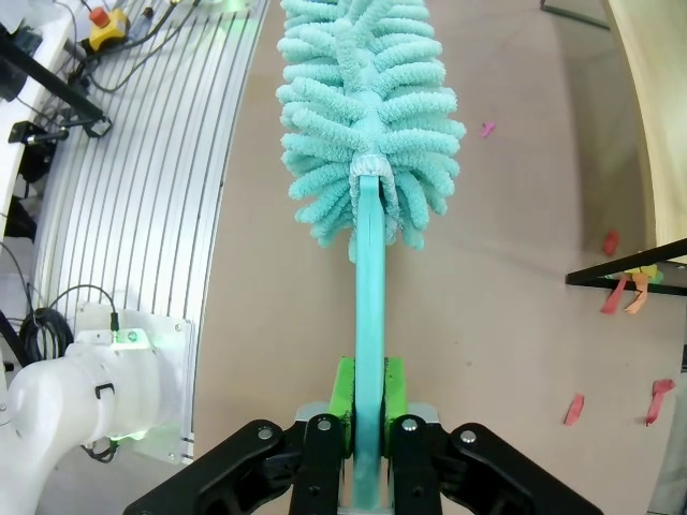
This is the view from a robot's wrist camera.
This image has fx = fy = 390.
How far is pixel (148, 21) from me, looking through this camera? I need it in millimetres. approximately 650 mm
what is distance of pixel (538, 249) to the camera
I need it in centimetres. approximately 38.4 cm
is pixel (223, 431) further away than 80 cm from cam no
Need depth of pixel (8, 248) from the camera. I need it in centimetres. approximately 54.8 cm
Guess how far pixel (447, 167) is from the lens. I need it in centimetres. approximately 13.4 cm
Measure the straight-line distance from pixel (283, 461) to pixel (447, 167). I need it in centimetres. approximately 11.1 cm
